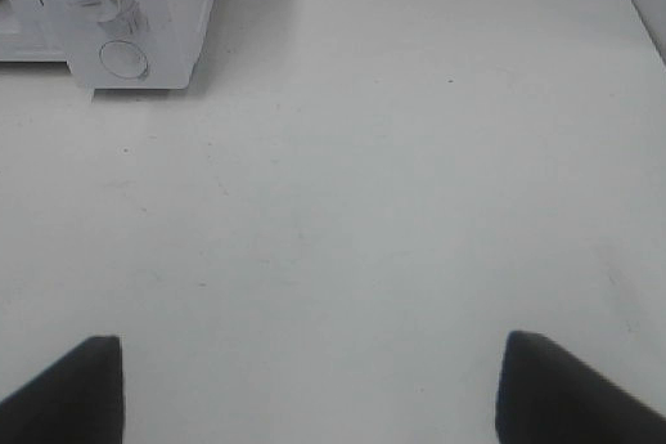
depth to the round button @ (124,58): 50.4 centimetres
wrist-cam gripper alignment to the round button @ (124,58): Left by 13.8 centimetres / up by 0.5 centimetres
